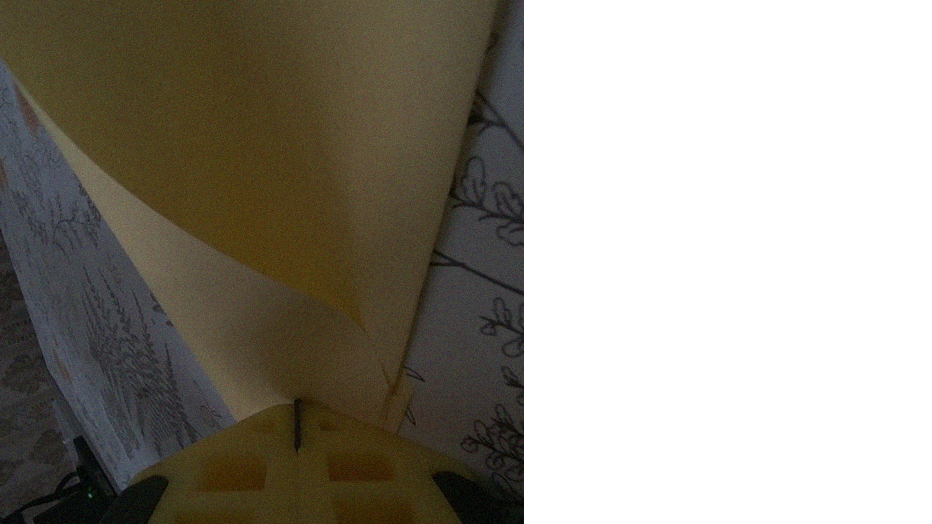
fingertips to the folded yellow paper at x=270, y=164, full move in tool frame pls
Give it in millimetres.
5mm left, then 57mm up, then 1mm back
